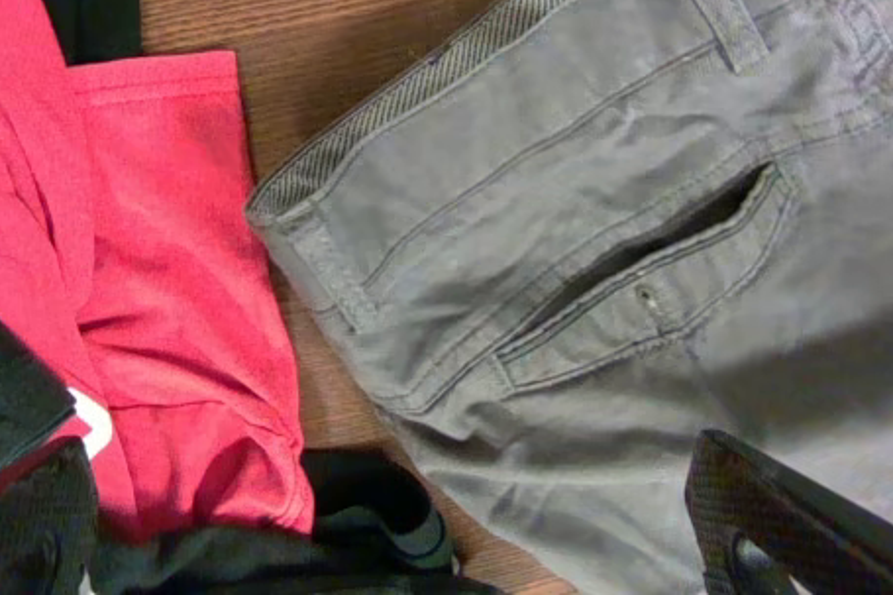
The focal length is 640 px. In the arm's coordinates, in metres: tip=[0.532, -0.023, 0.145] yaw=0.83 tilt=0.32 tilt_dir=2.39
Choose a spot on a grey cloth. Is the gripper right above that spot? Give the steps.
Grey cloth: pixel (650, 230)
Going straight down, the gripper lands at: (392, 292)
Gap right in the image ~ 0.095 m
Gap up in the image ~ 0.019 m
Image right, in the arm's axes = (cos(yaw), sin(yaw)) = (cos(0.83), sin(0.83)) = (0.675, 0.738)
Image up, in the arm's axes = (-sin(yaw), cos(yaw)) = (-0.738, 0.675)
Move = gap right * image right + gap up * image up = 0.095 * (0.675, 0.738) + 0.019 * (-0.738, 0.675) = (0.050, 0.083) m
New position = tip + move = (0.532, -0.023) + (0.050, 0.083) = (0.582, 0.060) m
Distance to move = sqrt(0.050**2 + 0.083**2) = 0.097 m
Lined up (within 0.02 m)? 0.097 >= 0.02, so no
